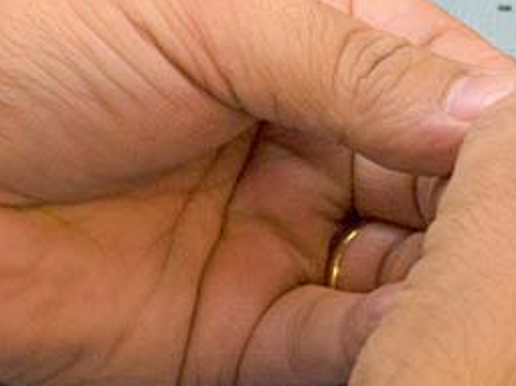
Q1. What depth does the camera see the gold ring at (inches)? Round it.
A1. About 23 in.

